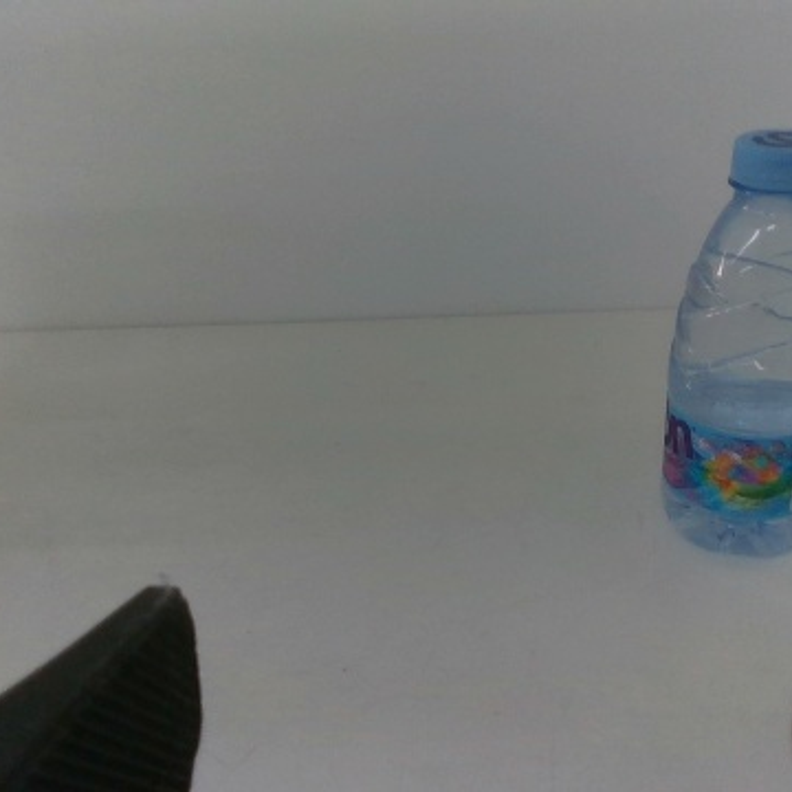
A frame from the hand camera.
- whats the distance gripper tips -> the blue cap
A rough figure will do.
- 26 cm
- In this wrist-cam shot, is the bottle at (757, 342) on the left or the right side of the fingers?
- right
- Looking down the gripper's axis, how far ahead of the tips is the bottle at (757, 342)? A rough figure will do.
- 25 cm
